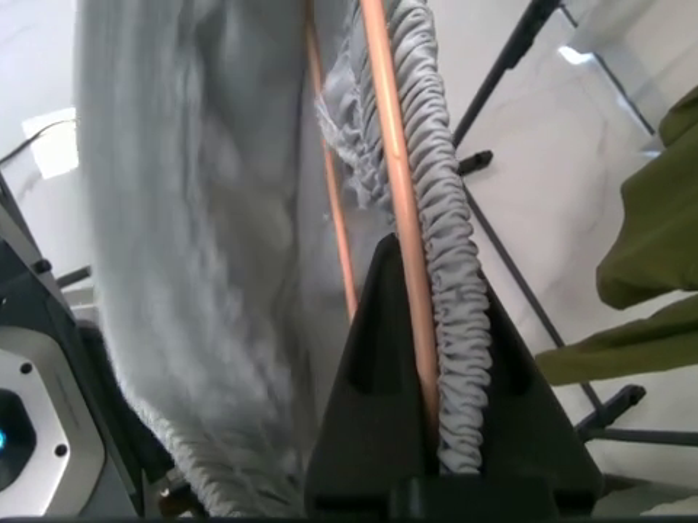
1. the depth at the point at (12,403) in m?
Approx. 0.33 metres.
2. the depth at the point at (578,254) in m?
Approx. 1.25 metres.
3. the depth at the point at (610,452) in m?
Approx. 1.08 metres.
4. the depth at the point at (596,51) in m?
Approx. 1.44 metres.
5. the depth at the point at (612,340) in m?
Approx. 0.62 metres.
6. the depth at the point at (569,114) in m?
Approx. 1.39 metres.
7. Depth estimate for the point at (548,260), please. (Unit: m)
Approx. 1.23 metres.
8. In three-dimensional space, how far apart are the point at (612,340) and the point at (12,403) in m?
Approx. 0.66 metres.
